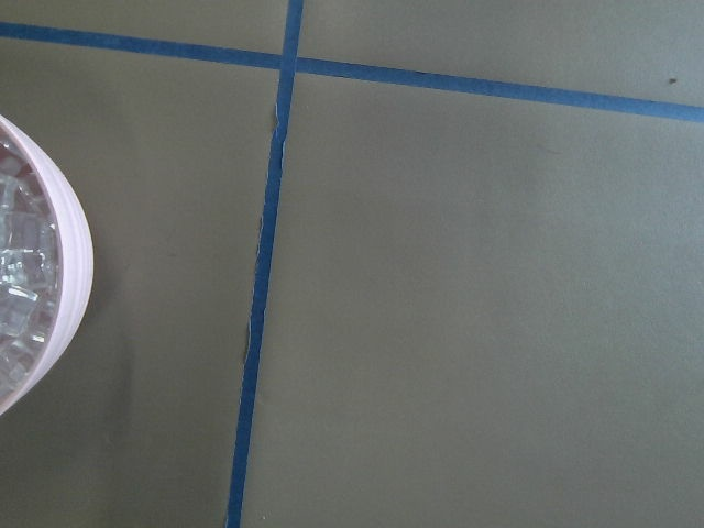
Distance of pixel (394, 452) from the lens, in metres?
0.354
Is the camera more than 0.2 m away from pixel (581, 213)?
yes
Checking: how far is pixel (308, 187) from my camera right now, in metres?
0.348
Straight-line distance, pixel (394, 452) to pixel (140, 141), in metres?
0.276
